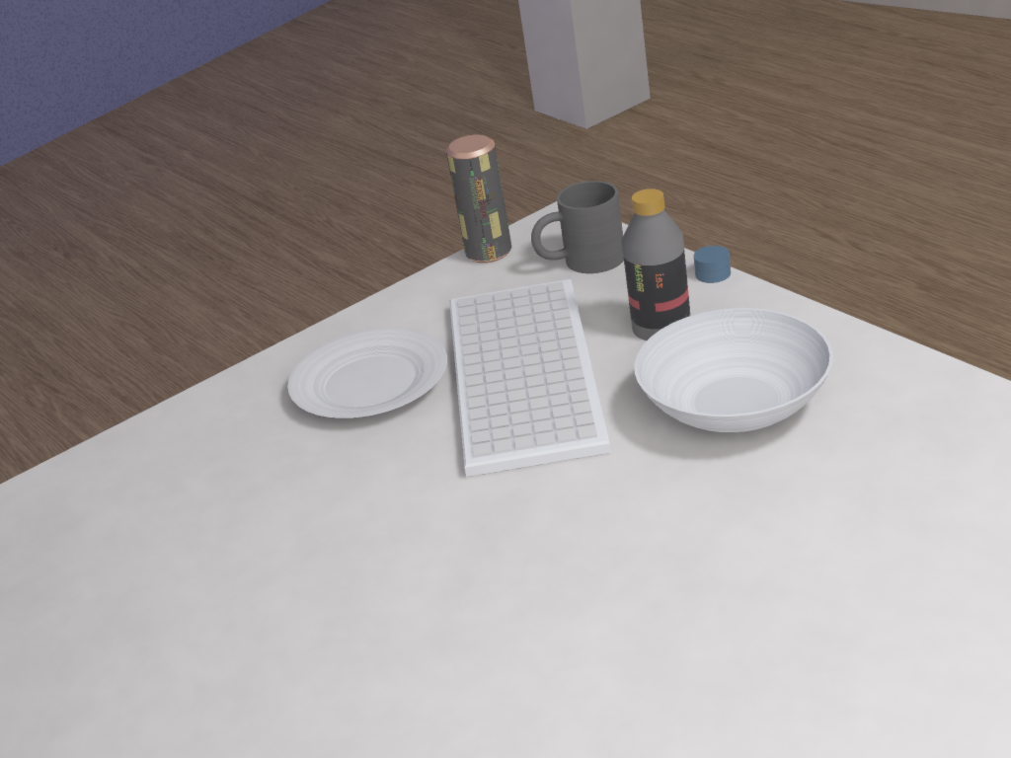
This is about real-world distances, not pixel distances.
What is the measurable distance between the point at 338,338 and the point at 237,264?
2.193m

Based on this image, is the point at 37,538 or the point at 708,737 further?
the point at 37,538

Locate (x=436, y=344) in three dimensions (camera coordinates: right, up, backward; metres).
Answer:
(-0.069, 0.034, -1.489)

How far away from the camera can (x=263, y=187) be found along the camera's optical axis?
4012 mm

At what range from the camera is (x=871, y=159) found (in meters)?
3.613

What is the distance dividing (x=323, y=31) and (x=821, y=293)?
2.468m

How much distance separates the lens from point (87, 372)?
3.318 metres

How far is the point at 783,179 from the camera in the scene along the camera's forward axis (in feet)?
11.796

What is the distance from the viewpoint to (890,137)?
3696 mm

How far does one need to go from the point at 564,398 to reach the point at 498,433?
0.248ft

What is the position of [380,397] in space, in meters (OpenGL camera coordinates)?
(-0.121, -0.018, -1.445)

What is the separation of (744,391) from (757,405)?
26mm

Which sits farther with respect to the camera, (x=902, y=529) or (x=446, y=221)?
(x=446, y=221)

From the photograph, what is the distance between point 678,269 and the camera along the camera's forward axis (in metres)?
1.426

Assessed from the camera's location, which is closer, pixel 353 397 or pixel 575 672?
pixel 575 672

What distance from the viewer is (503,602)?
1.176m

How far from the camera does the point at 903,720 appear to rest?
1.014 metres
